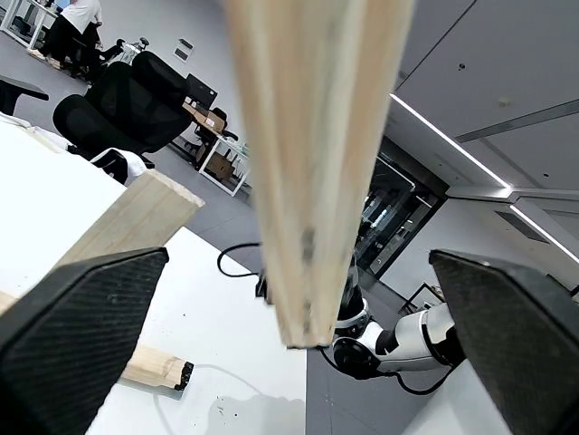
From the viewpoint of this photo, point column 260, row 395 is 15.8 in away.
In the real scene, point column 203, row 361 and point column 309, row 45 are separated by 16.1 in, point to point.
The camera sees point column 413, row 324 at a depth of 14.8 in.
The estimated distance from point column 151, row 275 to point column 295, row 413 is 16.3 in.
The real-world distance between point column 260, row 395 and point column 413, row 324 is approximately 9.5 in.
